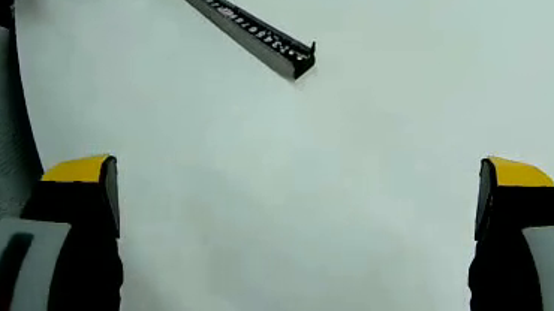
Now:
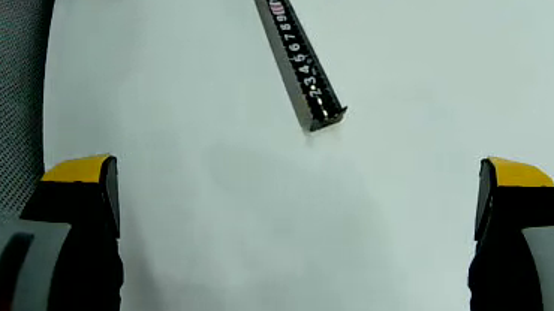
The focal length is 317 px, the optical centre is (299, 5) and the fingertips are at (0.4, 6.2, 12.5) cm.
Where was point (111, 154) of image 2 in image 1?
[110, 155]
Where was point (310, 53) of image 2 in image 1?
[267, 27]
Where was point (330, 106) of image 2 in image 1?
[301, 52]
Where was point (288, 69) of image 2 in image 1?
[256, 45]
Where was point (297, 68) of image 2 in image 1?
[263, 40]
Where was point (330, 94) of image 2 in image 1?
[296, 45]
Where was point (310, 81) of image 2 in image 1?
[277, 44]
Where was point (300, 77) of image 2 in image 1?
[268, 44]
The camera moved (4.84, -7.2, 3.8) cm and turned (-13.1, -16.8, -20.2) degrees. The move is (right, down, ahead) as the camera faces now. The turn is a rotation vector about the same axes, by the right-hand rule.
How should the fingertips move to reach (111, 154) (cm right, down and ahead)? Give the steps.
In image 1: (110, 155)
Lens distortion: too large to triangulate
Estimated depth ≈ 18.0 cm
Right of the camera ≈ -13.5 cm
Down from the camera ≈ 10.7 cm
Offset = (right, down, depth) − fingertips = (-13.5, 10.7, 18.0) − (0.4, 6.2, 12.5) = (-13.9, 4.5, 5.5) cm
Between the fingers? no
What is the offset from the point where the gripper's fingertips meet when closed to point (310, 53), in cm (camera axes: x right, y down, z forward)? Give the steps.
In image 1: (267, 27)
Lens distortion: small
With the camera's turn undone = (267, 27) rotated by (13.1, 16.8, 20.2) degrees = (367, -41)
Disparity in y = -41 − 53 = -94 px
Pixels from centre = -41 − 5 = -46 px
Depth = (focal length × move down − pixels from centre × move ahead) ÷ disparity = (317 × (-7.2) − (-46) × 3.8) ÷ (-94) = (-2282.4 − (-174.8)) ÷ (-94) = -2107.6 ÷ (-94) = 22.4 cm
Right of the camera = (x − centre x) × depth ÷ focal length = (310 − 299) × 22.4 ÷ 317 = 0.8 cm
Down from the camera = (y − centre y) × depth ÷ focal length = (53 − 5) × 22.4 ÷ 317 = 3.4 cm
Offset = (right, down, depth) − fingertips = (0.8, 3.4, 22.4) − (0.4, 6.2, 12.5) = (0.4, -2.8, 9.9) cm
Between the fingers? no
